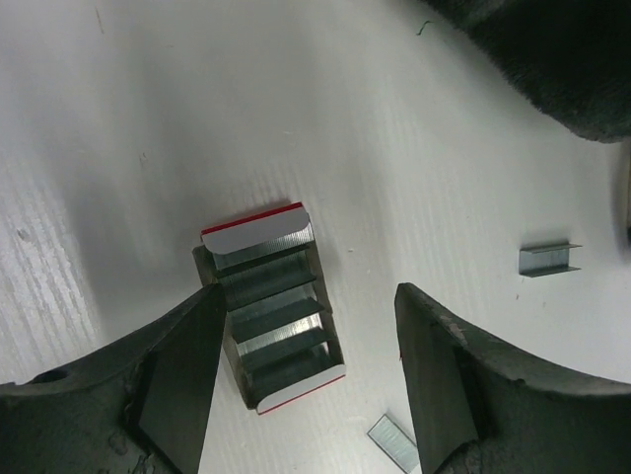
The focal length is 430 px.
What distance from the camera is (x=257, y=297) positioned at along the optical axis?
0.155m

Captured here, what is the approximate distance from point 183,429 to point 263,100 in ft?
0.361

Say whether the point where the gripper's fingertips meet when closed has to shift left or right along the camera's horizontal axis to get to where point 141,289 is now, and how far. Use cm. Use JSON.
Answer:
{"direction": "left", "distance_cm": 5.8}

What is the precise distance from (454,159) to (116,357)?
158mm

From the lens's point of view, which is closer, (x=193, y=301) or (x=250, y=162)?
(x=193, y=301)

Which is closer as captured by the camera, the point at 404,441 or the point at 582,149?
the point at 404,441

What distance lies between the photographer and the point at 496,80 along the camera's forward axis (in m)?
0.193

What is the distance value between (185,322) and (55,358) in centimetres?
6.7

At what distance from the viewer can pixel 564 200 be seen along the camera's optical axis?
0.721 feet

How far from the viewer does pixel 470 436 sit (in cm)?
7.9

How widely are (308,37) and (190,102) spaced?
0.050m

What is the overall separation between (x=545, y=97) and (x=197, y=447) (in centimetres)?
16.4

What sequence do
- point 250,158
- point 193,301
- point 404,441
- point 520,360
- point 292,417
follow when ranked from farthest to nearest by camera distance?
1. point 404,441
2. point 292,417
3. point 250,158
4. point 193,301
5. point 520,360

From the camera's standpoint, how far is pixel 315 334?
0.167m

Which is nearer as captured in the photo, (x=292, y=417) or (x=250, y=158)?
(x=250, y=158)

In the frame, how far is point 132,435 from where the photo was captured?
72 millimetres

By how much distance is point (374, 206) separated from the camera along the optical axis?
17.7 centimetres

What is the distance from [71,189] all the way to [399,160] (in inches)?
4.83

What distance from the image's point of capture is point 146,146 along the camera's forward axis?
14.1cm

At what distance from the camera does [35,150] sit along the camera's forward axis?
13.0 centimetres

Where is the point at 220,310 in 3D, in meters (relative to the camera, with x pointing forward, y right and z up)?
(0.138, -0.031, -0.024)

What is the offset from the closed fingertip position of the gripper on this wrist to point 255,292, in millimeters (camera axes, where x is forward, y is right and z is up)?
(6, -20, -1)

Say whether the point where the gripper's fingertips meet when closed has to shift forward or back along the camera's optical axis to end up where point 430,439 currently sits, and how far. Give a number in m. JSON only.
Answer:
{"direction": "back", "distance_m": 0.043}

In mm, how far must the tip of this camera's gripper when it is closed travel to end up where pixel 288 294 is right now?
16

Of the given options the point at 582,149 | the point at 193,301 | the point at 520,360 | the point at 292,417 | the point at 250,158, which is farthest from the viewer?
the point at 582,149

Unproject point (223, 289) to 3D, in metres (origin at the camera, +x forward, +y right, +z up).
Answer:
(0.144, -0.031, -0.018)

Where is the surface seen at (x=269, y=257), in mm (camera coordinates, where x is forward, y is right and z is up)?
(153, -16, -7)
